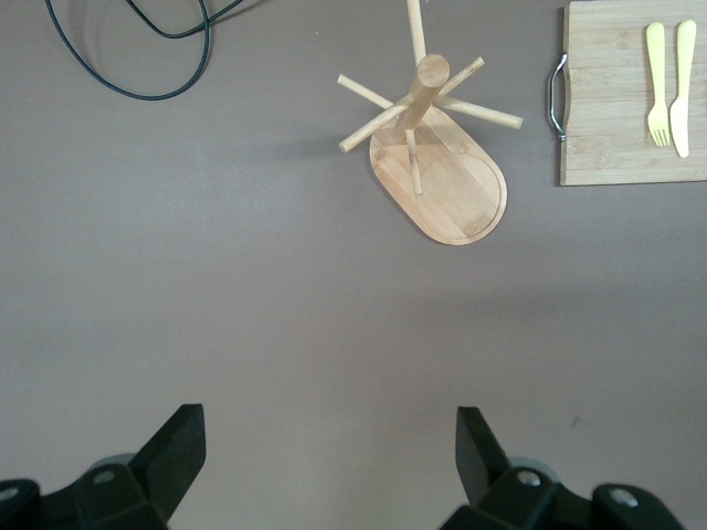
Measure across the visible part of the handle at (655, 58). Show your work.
Actual size ≈ 9.7 cm
Endpoints: (655, 22), (655, 99)
Size in the image = 99 − 22 = 77 px
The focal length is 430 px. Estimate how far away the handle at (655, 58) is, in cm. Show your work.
Depth = focal length × actual size / size in the image = 430 × 9.7 / 77 = 54.2 cm
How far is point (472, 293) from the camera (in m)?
0.632
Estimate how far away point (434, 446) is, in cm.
66.5
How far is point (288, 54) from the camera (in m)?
0.591
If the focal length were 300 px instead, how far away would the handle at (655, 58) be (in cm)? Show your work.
Depth = focal length × actual size / size in the image = 300 × 9.7 / 77 = 37.8 cm
